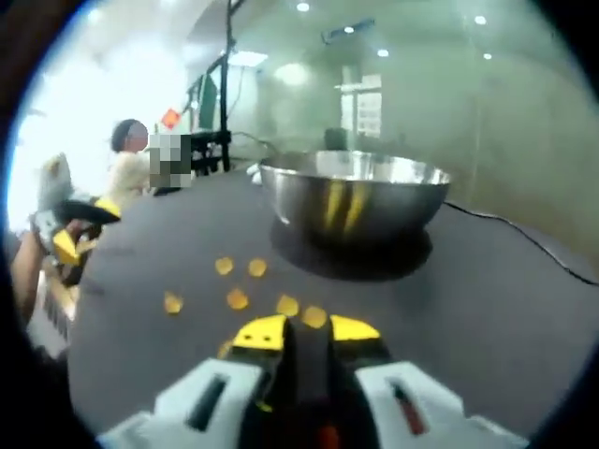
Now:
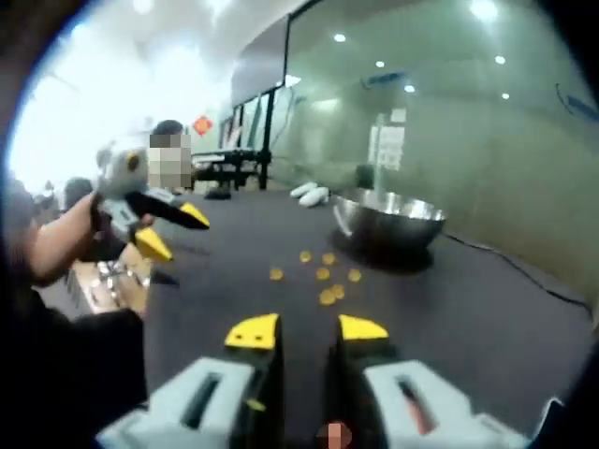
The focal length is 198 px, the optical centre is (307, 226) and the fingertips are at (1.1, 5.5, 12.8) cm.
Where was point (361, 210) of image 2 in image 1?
[301, 182]
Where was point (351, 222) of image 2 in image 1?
[286, 202]
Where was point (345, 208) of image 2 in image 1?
[276, 181]
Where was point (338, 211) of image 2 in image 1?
[271, 188]
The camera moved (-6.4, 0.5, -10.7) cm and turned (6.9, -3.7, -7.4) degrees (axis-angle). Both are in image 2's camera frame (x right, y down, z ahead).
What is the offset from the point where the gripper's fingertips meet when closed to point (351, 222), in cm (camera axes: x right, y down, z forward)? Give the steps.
Same point in image 1: (286, 202)
Lens distortion: small
Without the rotation = (286, 202) rotated by (-6.9, 3.7, 7.4) degrees = (301, 224)
Shift in x = 301 − 351 = -50 px
Pixels from centre = 301 − 307 = -6 px
Depth = (focal length × move right − pixels from centre × move ahead) / shift = (198 × (-6.4) − (-6) × (-10.7)) / (-50) = (-1267.2 − 64.2) / (-50) = -1331.4 / (-50) = 26.6 cm
Right of the camera = (x − centre x) × depth / focal length = (351 − 307) × 26.6 / 198 = 5.9 cm
Down from the camera = (y − centre y) × depth / focal length = (222 − 226) × 26.6 / 198 = -0.5 cm
From the fingertips = (right, down, depth) − fingertips = (5.9, -0.5, 26.6) − (1.1, 5.5, 12.8) = (4.8, -6.0, 13.8) cm
Between the fingers? no
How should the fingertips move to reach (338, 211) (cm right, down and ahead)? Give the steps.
Same point in image 1: (271, 188)
Lens distortion: small
Without the rotation = (271, 188) rotated by (-6.9, 3.7, 7.4) degrees = (288, 209)
Shift in x = 288 − 338 = -50 px
Pixels from centre = 288 − 307 = -19 px
Depth = (focal length × move right − pixels from centre × move ahead) / shift = (198 × (-6.4) − (-19) × (-10.7)) / (-50) = (-1267.2 − 203.3) / (-50) = -1470.5 / (-50) = 29.4 cm
Right of the camera = (x − centre x) × depth / focal length = (338 − 307) × 29.4 / 198 = 4.6 cm
Down from the camera = (y − centre y) × depth / focal length = (211 − 226) × 29.4 / 198 = -2.2 cm
From the fingertips = (right, down, depth) − fingertips = (4.6, -2.2, 29.4) − (1.1, 5.5, 12.8) = (3.5, -7.7, 16.6) cm
Between the fingers? no
